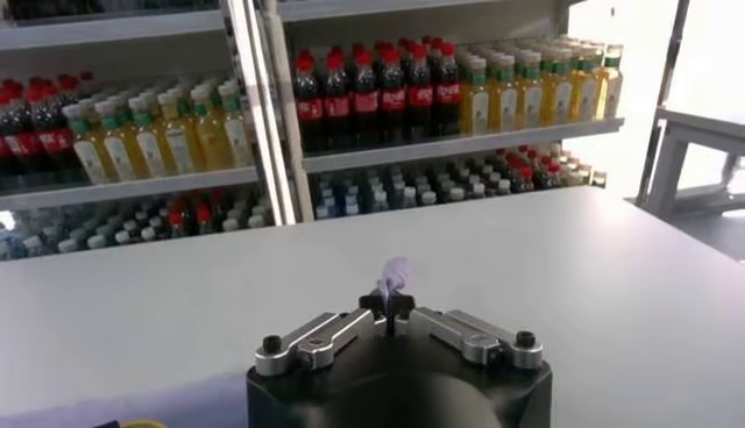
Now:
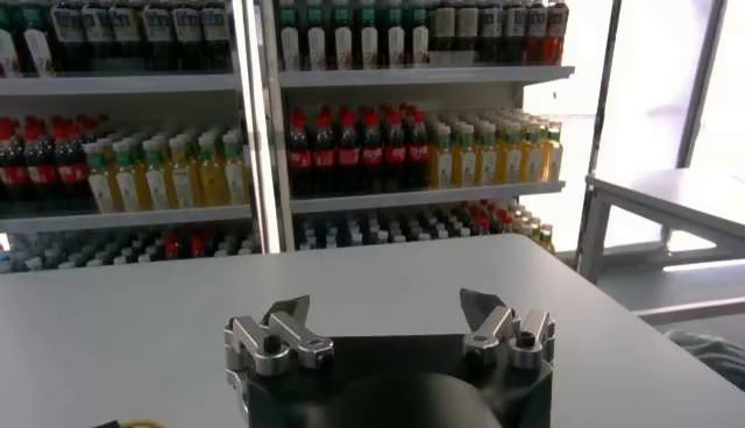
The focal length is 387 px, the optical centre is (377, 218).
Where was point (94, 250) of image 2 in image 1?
[96, 225]
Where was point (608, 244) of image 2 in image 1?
hidden
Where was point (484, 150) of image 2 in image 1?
[527, 86]
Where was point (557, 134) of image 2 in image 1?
[616, 60]
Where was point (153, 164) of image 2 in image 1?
[143, 125]
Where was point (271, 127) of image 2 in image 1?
[274, 73]
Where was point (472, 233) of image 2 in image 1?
[512, 185]
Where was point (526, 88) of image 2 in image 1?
[573, 9]
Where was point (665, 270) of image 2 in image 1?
[725, 215]
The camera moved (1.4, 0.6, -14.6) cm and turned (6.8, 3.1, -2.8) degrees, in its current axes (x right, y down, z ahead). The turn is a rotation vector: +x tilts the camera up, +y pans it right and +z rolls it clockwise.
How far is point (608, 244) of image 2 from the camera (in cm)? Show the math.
Same point in image 1: hidden, so can't triangulate
Depth by eye ≈ 224.0 cm
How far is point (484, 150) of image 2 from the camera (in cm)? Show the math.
Same point in image 1: (527, 86)
Lens distortion: small
Corrected for the turn = (527, 86) rotated by (-6.8, -3.1, 2.8) degrees = (504, 144)
Shift in x = 504 - 484 = 20 px
Pixels from centre = 504 - 377 = 127 px
Depth = (focal length × move right - pixels from centre × move ahead) / shift = (387 × 1.4 - 127 × (-14.6)) / 20 = (541.8 - (-1854.2)) / 20 = 2396 / 20 = 119.8 cm
